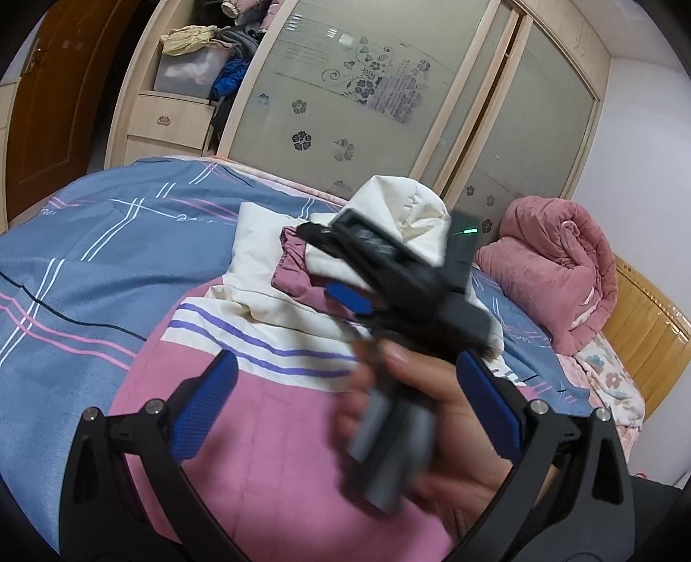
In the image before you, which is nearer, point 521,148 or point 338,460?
point 338,460

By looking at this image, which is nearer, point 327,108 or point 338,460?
point 338,460

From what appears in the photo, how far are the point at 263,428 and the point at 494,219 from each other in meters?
1.430

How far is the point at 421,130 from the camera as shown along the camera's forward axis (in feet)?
3.169

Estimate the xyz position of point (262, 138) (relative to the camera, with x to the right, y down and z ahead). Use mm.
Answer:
(-325, -528, 900)

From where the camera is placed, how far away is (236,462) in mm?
124

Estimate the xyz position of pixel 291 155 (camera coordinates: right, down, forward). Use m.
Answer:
(-0.216, -0.468, 0.955)

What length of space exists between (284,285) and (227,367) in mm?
185

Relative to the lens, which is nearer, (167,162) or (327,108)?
(167,162)

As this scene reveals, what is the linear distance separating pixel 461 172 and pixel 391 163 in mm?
346

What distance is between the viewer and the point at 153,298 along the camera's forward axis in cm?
21.1

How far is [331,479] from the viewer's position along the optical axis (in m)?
0.141

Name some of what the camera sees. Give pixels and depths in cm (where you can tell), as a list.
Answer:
- bed (87, 260)
- pink-and-cream jacket (277, 389): 19.8 cm

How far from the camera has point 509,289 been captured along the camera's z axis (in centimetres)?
87.7

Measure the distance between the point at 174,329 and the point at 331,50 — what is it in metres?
1.067

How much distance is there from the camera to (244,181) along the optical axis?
65.4 centimetres

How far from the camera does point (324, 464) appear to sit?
152 millimetres

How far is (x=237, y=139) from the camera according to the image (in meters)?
0.880
